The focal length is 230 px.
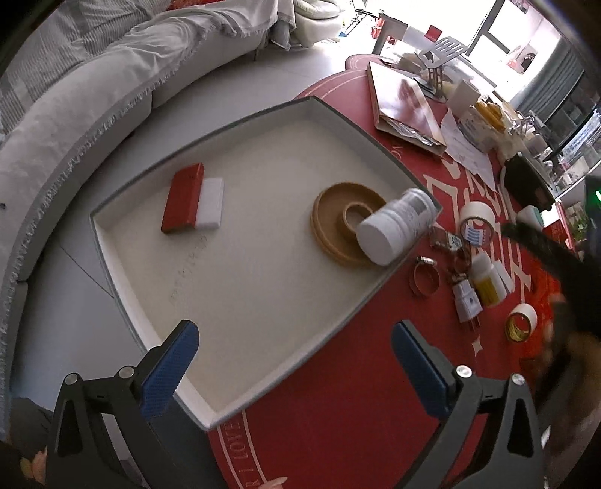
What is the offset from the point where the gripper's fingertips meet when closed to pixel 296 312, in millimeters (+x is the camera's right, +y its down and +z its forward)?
(2, 8, 45)

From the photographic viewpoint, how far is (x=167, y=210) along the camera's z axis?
0.178 metres

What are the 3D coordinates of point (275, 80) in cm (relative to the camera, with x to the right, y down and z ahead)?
(-10.6, -98.4, 101.0)

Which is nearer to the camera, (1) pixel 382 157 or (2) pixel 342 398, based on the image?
(2) pixel 342 398

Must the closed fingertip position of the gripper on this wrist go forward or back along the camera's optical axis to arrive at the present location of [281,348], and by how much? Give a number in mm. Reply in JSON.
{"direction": "forward", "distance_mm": 34}

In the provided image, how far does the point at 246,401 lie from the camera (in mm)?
122

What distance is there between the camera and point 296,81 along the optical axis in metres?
1.034

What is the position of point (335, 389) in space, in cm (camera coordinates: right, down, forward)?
(3.2, 10.5, 16.0)

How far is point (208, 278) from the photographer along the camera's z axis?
0.174 meters

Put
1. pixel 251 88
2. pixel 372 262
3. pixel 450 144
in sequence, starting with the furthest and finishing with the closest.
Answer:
pixel 251 88 > pixel 450 144 > pixel 372 262

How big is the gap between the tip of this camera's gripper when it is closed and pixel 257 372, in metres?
0.064

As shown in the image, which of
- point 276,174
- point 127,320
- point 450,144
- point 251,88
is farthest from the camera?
point 251,88

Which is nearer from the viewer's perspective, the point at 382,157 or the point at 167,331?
the point at 167,331

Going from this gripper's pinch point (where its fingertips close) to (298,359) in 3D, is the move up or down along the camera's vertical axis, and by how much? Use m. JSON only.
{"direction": "down", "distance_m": 0.033}

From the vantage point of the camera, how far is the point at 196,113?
32.43 inches

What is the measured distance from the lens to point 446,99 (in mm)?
395

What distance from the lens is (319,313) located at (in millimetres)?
178

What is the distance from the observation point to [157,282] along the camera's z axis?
0.167m

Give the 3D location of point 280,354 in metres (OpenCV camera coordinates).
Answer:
(-0.011, 0.073, 0.163)

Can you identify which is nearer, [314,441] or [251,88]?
[314,441]

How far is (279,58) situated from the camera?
1.138 m

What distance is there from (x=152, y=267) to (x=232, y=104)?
102.7cm

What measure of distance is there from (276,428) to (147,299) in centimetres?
14.6

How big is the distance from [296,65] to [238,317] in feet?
5.254

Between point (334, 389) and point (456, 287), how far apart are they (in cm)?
16.3

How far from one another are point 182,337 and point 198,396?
0.281 feet

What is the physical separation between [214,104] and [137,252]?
3.352 feet
